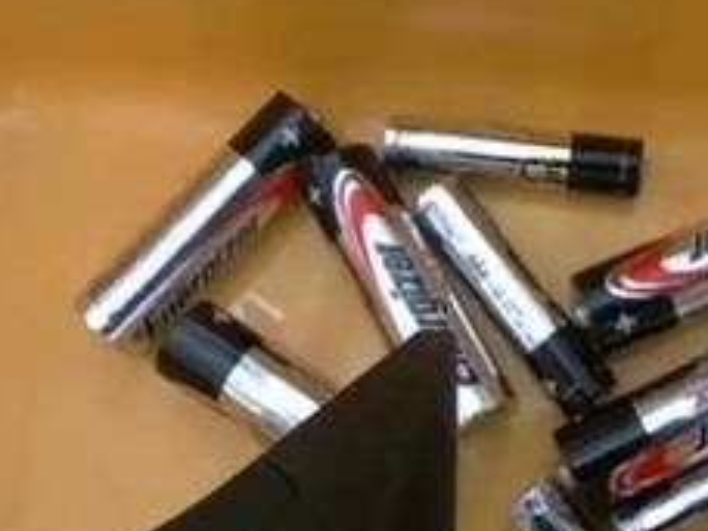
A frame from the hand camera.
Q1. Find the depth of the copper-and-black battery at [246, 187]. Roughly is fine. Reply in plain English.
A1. Approximately 7 inches.

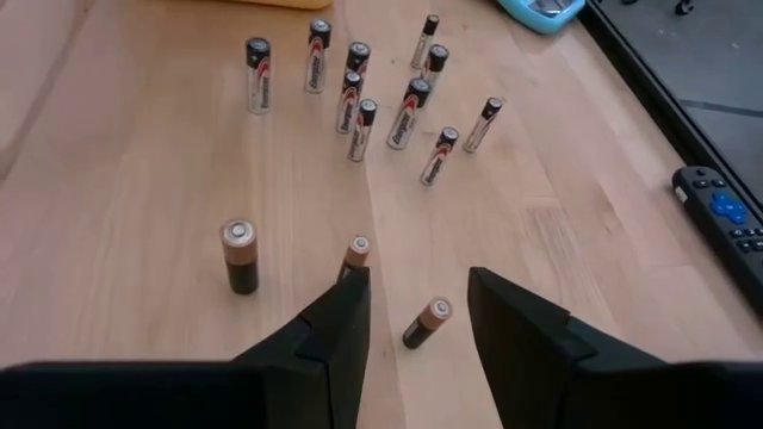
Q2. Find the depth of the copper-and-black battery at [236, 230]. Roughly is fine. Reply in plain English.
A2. Approximately 6 inches.

